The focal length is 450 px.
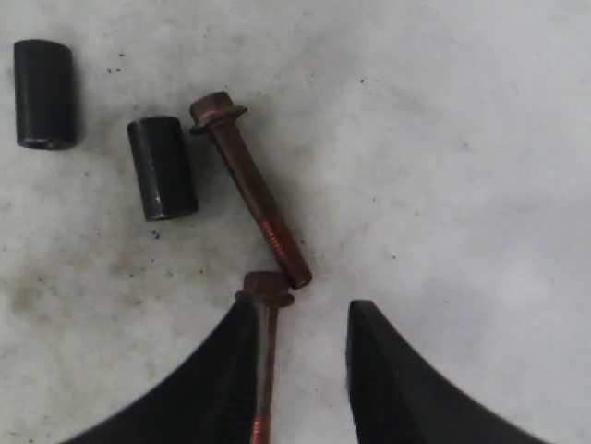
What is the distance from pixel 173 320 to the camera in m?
0.161

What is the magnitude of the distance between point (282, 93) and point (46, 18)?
8.7 cm

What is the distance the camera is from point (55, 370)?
15.7 cm

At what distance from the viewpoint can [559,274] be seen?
0.576 feet

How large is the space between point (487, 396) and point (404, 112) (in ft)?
0.361

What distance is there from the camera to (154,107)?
0.165 meters

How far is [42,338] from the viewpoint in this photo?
0.516ft

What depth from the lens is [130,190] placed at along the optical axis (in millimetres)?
162

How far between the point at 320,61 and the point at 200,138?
0.053 metres

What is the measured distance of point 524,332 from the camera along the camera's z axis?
17.3 centimetres

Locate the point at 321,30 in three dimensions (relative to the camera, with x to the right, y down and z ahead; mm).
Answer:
(10, -65, 172)

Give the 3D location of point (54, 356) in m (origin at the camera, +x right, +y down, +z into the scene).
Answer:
(-0.083, 0.053, 0.157)

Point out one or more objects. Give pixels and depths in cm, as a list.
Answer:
- white cloth (463, 139): 17.5 cm
- copper bolt (268, 289): 15.6 cm
- black sleeve (161, 166): 15.0 cm

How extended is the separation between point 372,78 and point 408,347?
112 mm

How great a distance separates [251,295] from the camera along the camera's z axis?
0.505ft
